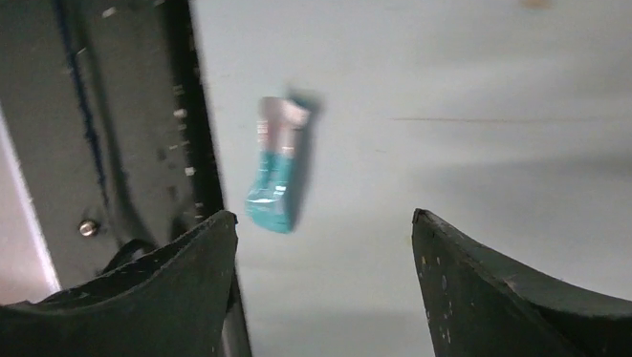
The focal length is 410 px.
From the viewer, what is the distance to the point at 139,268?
9.2cm

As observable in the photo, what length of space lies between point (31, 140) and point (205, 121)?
114mm

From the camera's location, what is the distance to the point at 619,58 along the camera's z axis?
0.160m

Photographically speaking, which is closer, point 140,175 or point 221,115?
point 221,115

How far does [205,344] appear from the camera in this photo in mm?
110

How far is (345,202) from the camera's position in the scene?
21.3 cm

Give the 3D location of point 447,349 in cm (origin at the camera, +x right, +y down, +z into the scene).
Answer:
(3.4, 4.4, 10.6)

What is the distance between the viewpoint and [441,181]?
19.6 cm

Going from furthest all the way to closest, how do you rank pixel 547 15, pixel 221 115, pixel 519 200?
1. pixel 221 115
2. pixel 519 200
3. pixel 547 15

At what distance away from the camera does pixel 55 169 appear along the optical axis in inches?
9.75

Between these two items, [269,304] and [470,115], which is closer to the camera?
[470,115]

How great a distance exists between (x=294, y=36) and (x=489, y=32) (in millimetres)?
86

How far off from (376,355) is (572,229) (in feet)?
0.419

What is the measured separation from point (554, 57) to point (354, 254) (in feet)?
0.433

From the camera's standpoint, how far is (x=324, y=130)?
0.664 ft

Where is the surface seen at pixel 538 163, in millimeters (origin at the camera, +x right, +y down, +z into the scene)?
(100, -7, 182)

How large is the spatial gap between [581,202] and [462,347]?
12.7 centimetres

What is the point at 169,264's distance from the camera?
0.093 metres

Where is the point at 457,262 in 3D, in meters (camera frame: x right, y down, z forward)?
(0.034, 0.020, 0.097)

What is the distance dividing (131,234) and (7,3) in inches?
5.57

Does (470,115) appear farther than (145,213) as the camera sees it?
No

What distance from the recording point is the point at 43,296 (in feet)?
0.955

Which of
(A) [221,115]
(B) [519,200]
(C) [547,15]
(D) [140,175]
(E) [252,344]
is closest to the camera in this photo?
(C) [547,15]
